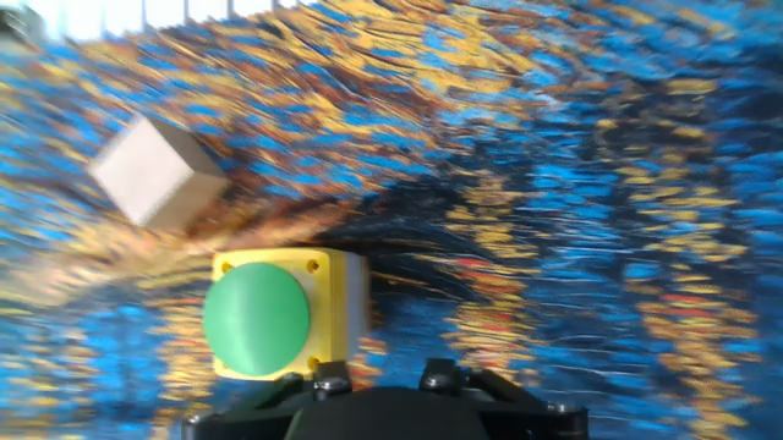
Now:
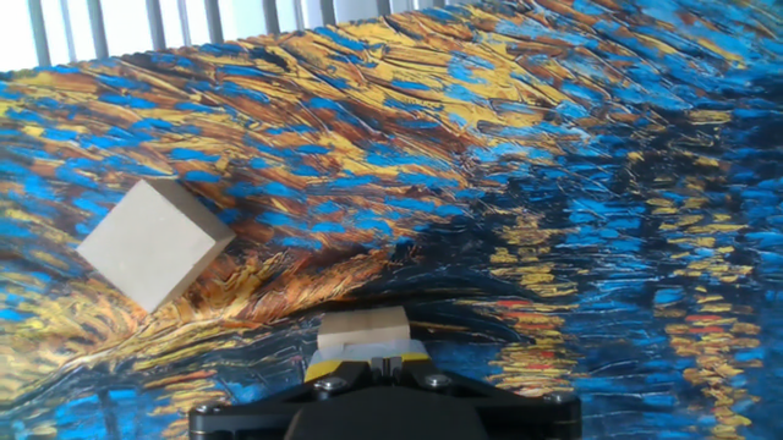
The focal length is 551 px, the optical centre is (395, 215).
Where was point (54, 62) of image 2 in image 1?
[109, 33]
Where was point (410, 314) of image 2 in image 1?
[372, 265]
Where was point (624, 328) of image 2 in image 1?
[590, 300]
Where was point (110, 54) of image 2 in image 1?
[149, 26]
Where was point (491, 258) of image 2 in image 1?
[448, 214]
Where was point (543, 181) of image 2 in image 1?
[508, 145]
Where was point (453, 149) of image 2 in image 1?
[423, 112]
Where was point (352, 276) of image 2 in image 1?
[319, 221]
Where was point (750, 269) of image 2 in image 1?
[742, 249]
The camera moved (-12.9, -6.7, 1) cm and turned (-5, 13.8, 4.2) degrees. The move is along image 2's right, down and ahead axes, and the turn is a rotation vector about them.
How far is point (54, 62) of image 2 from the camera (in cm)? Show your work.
In image 1: (109, 33)
Lens distortion: small
With the camera's turn undone = (109, 33) rotated by (5, -13.8, -4.2) degrees = (-122, -30)
Shift in x = -122 − 54 = -176 px
Pixels from centre = -122 − 395 = -517 px
Depth = (focal length × move right − pixels from centre × move ahead) / shift = (551 × (-12.9) − (-517) × 1) / (-176) = (-7107.9 − (-517)) / (-176) = -6590.9 / (-176) = 37.4 cm
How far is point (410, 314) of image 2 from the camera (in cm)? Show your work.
In image 1: (372, 265)
Lens distortion: small
With the camera's turn undone = (372, 265) rotated by (5, -13.8, -4.2) degrees = (238, 224)
Shift in x = 238 − 410 = -172 px
Pixels from centre = 238 − 395 = -157 px
Depth = (focal length × move right − pixels from centre × move ahead) / shift = (551 × (-12.9) − (-157) × 1) / (-172) = (-7107.9 − (-157)) / (-172) = -6950.9 / (-172) = 40.4 cm
